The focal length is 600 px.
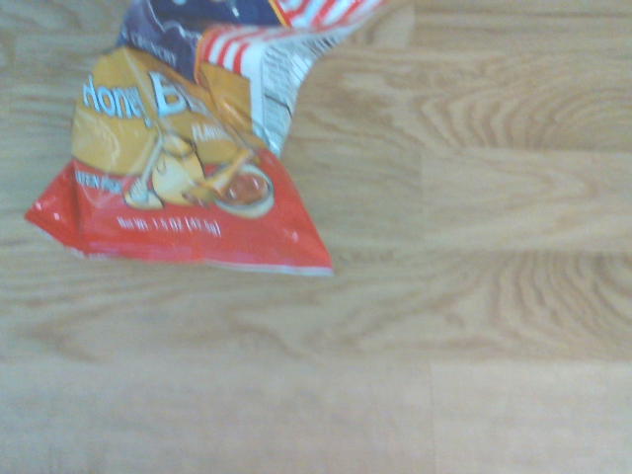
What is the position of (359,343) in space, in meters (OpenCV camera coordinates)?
(0.019, 0.051, 0.271)

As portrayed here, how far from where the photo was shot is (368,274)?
276 mm

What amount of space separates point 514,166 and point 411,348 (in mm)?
100

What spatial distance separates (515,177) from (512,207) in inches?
0.59

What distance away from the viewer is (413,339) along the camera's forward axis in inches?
10.74

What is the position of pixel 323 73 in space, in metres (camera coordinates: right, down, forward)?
(0.003, -0.076, 0.290)

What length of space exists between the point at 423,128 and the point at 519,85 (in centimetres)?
5.3

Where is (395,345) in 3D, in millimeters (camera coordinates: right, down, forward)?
(35, 52, 272)

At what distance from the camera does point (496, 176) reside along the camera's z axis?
0.940 feet

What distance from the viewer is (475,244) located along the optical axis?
11.09 inches

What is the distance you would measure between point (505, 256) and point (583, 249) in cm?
3.8

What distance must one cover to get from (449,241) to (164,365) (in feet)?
0.462

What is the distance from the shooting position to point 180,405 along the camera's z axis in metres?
0.260

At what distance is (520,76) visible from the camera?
29.5 centimetres

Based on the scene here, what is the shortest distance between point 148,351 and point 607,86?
252 mm

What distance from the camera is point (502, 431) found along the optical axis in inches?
10.58

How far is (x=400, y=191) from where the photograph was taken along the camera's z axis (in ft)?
0.929

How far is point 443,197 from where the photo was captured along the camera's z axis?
0.929 ft
